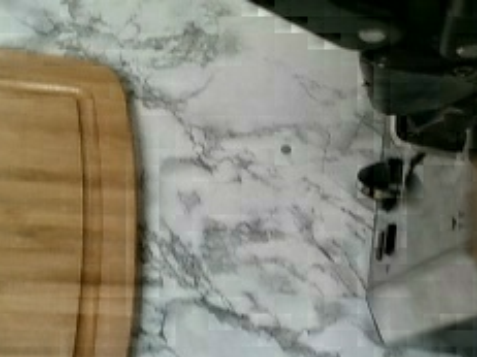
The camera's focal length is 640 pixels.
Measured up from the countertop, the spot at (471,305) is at 13.4 centimetres.
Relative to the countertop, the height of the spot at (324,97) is 0.0 centimetres.
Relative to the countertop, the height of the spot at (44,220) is 1.8 centimetres.
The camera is 35.6 centimetres above the countertop.
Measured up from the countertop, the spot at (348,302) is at 0.0 centimetres.
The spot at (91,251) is 1.6 centimetres above the countertop.
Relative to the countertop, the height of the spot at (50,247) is 1.8 centimetres.
